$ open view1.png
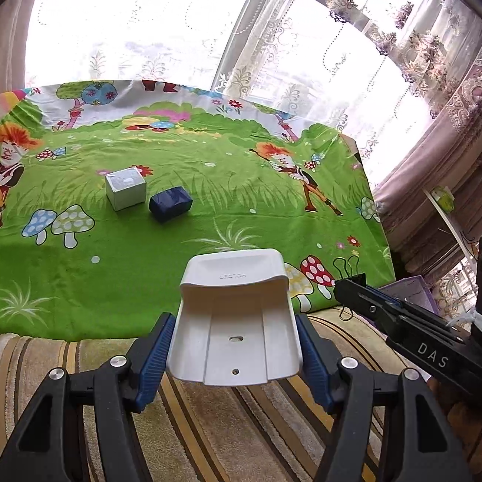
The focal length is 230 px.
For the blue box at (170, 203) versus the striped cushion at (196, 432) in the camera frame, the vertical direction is up.
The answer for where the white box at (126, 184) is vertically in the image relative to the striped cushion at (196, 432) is up.
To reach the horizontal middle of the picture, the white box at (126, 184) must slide right.
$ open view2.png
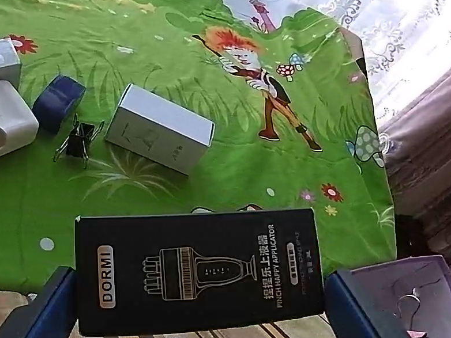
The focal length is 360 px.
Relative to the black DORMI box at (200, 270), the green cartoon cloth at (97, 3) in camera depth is farther.
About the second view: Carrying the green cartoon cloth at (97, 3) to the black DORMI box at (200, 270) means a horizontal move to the right in the frame.
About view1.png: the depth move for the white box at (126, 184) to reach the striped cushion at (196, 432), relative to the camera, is closer
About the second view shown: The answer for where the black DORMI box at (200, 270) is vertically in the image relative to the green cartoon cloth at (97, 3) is down.
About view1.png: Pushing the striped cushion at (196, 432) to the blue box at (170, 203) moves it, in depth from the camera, farther
